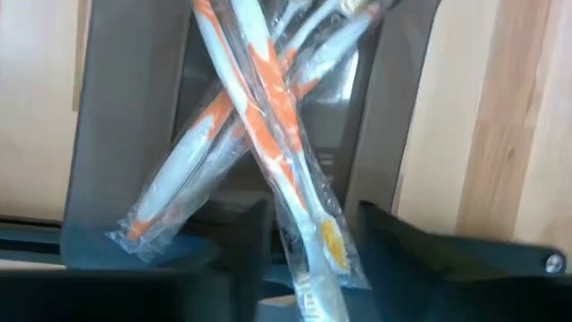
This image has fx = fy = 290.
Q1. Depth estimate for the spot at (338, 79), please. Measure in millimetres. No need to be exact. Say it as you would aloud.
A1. one hundred eighty-eight millimetres

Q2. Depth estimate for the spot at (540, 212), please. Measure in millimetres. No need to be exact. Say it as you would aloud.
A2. two hundred four millimetres

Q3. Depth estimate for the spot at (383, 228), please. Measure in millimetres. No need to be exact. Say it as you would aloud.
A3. eighty-two millimetres

